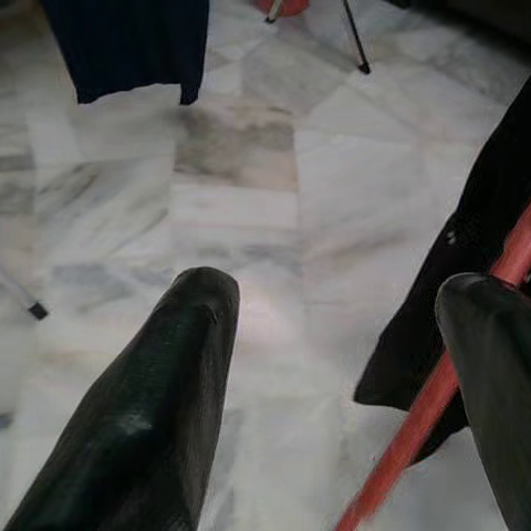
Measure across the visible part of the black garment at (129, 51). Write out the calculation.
Real size ≈ 29.2 cm
Opposite edges: (62, 51), (205, 51)
Size in the image = 205 - 62 = 143 px
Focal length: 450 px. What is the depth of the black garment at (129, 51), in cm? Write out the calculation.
Distance from the camera = focal length * real size / size in the image = 450 * 29.2 / 143 = 91.9 cm
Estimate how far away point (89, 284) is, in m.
0.939
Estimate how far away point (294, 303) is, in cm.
91.9
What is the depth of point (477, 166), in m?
0.315
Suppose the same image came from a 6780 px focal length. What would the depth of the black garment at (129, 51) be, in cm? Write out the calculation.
Distance from the camera = focal length * real size / size in the image = 6780 * 29.2 / 143 = 1384.4 cm
